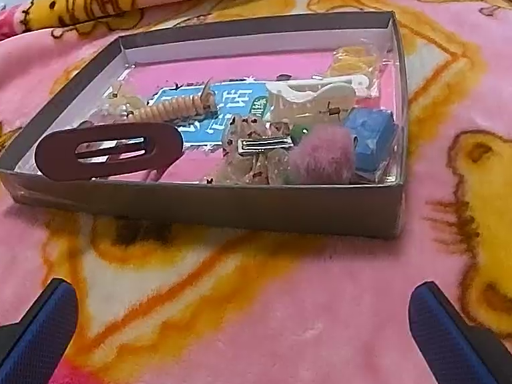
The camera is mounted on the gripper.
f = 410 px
the pink pom-pom width (real): 3 cm.
the pink pom-pom at column 322, row 158 distance from the shallow grey box at column 355, row 210: 3 cm.
